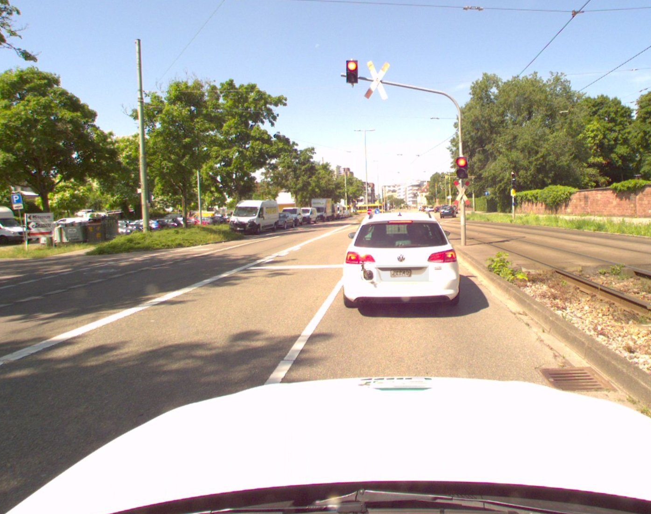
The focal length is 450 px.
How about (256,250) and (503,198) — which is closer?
(256,250)

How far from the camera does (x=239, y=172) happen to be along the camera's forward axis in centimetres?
3661

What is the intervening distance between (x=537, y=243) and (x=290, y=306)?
1044cm

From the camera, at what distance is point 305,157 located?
187 feet

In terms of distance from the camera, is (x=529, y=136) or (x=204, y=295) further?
(x=529, y=136)

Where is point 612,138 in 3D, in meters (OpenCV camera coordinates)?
(49.21, -19.71, 69.40)

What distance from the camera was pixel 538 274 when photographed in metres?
8.69

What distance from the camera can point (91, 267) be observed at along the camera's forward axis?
1619 cm

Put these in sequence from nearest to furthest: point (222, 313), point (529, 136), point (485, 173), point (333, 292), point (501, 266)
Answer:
point (222, 313) → point (333, 292) → point (501, 266) → point (529, 136) → point (485, 173)

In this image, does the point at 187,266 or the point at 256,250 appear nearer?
the point at 187,266

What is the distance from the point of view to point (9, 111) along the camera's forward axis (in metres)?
25.9

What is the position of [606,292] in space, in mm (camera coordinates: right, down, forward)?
(4457, 570, 6670)

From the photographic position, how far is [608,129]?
70366mm

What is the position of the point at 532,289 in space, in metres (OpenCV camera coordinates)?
(3.70, 0.57, 7.69)

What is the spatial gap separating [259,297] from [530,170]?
4849 cm

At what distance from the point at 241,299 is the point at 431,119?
660 inches

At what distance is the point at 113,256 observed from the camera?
2057 centimetres

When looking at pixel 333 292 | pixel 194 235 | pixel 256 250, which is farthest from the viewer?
pixel 194 235

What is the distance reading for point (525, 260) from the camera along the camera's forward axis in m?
10.4

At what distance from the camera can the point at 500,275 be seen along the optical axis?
8490 mm

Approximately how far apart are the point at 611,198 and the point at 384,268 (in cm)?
2866

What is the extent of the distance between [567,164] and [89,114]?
48922 mm

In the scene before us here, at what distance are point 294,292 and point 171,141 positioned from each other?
22763 millimetres
